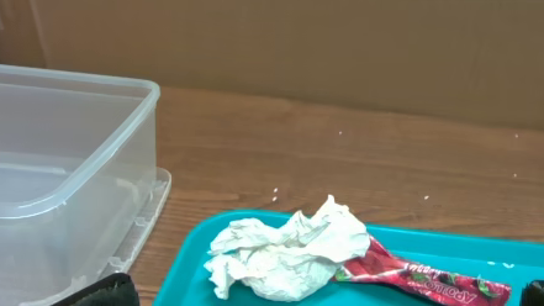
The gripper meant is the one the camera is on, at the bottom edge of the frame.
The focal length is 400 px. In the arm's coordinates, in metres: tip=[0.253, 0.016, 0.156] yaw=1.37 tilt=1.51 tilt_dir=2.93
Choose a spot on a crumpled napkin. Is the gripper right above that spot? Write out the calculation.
Crumpled napkin: at (291, 254)
Going straight down, the gripper lands: below the image
Gap right in the image ≈ -0.010 m
Gap up in the image ≈ 0.139 m
Image right, in the arm's axes = (cos(yaw), sin(yaw)) = (cos(1.37), sin(1.37)) = (0.199, 0.980)
Image up, in the arm's axes = (-sin(yaw), cos(yaw)) = (-0.980, 0.199)
Move = gap right · image right + gap up · image up = -0.010 · (0.199, 0.980) + 0.139 · (-0.980, 0.199) = (-0.138, 0.018) m
Target = tip + move = (0.253, 0.016) + (-0.138, 0.018) = (0.115, 0.034) m
Length of the move = √((-0.138)² + 0.018²) = 0.139 m
Lined up (within 0.02 m)? 0.139 ≥ 0.02, so no
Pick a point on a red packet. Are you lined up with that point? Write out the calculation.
Red packet: at (428, 283)
Going straight down, the gripper lands: below the image
Gap right in the image ≈ 0.090 m
Gap up in the image ≈ 0.140 m
Image right, in the arm's axes = (cos(yaw), sin(yaw)) = (cos(1.37), sin(1.37)) = (0.199, 0.980)
Image up, in the arm's axes = (-sin(yaw), cos(yaw)) = (-0.980, 0.199)
Move = gap right · image right + gap up · image up = 0.090 · (0.199, 0.980) + 0.140 · (-0.980, 0.199) = (-0.119, 0.116) m
Target = tip + move = (0.253, 0.016) + (-0.119, 0.116) = (0.134, 0.132) m
Length of the move = √((-0.119)² + 0.116²) = 0.166 m
Lined up (within 0.02 m)? 0.166 ≥ 0.02, so no
